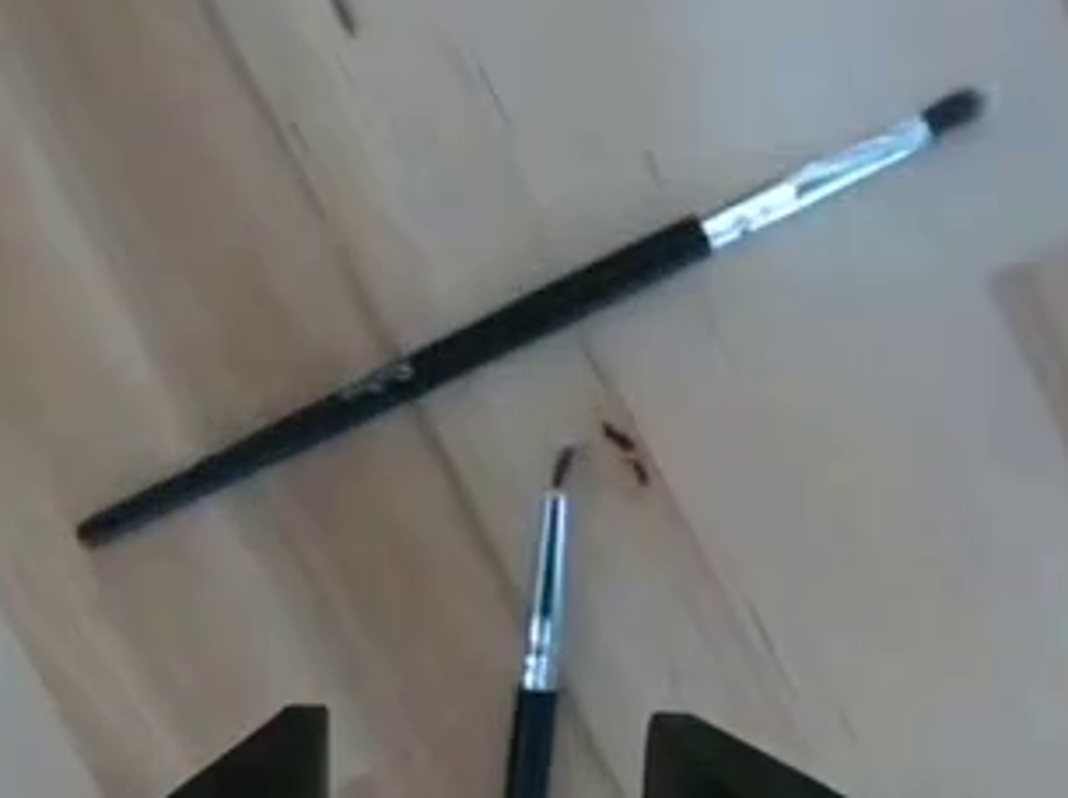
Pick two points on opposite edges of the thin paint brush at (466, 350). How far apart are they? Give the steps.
Physical size ≈ 14.1 cm
Edges: (82, 540), (980, 97)
Size in pixels = √((980 − 82)² + (540 − 97)²) = 1001 px
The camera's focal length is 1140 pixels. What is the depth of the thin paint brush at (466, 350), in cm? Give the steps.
Depth = focal length × physical size ÷ size in pixels = 1140 × 14.1 ÷ 1001 = 16.1 cm
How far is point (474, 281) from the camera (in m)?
0.163
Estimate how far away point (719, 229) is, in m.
0.154
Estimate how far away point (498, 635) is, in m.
0.173
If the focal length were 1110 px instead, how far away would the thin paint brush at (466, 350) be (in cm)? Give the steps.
Depth = focal length × physical size ÷ size in pixels = 1110 × 14.1 ÷ 1001 = 15.6 cm
